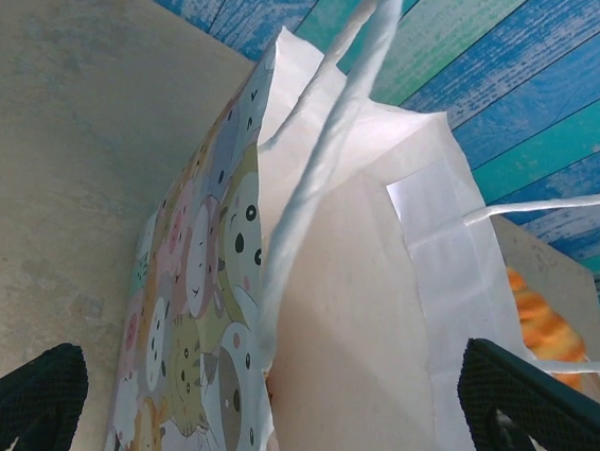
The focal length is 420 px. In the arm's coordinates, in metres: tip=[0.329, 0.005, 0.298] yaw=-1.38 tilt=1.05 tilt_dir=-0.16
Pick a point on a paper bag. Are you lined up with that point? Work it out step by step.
Paper bag: pixel (353, 316)
Going straight down, the gripper lands at: (85, 413)
Offset right in the image ≈ 0.134 m
Offset up in the image ≈ 0.055 m
Image right, in the arm's axes = (cos(yaw), sin(yaw)) = (cos(-1.38), sin(-1.38)) = (0.190, -0.982)
Image up, in the arm's axes = (-sin(yaw), cos(yaw)) = (0.982, 0.190)
Move = offset right × image right + offset up × image up = 0.134 × (0.190, -0.982) + 0.055 × (0.982, 0.190) = (0.079, -0.121) m
Goal = tip + move = (0.329, 0.005) + (0.079, -0.121) = (0.408, -0.116) m
Distance to move = √(0.079² + (-0.121)²) = 0.145 m
Lined up (within 0.02 m)? 0.145 ≥ 0.02, so no
